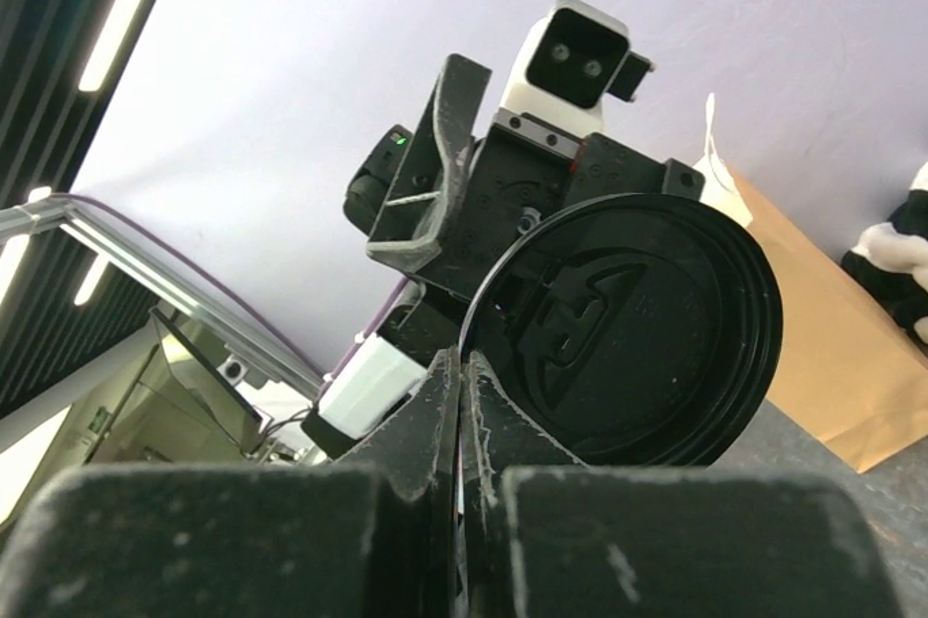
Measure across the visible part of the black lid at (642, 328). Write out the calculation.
Actual size: about 7.9 cm
Edges: (533, 230), (747, 422)
Size in pixels = sqrt((747 - 533)^2 + (422 - 230)^2) = 288 px
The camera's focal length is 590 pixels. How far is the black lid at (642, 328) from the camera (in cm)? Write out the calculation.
Depth = focal length * actual size / size in pixels = 590 * 7.9 / 288 = 16.2 cm
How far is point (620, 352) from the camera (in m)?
0.156
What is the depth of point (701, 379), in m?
0.160
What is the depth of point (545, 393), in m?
0.158
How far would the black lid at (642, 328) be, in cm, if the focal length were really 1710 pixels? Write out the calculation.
Depth = focal length * actual size / size in pixels = 1710 * 7.9 / 288 = 46.9 cm
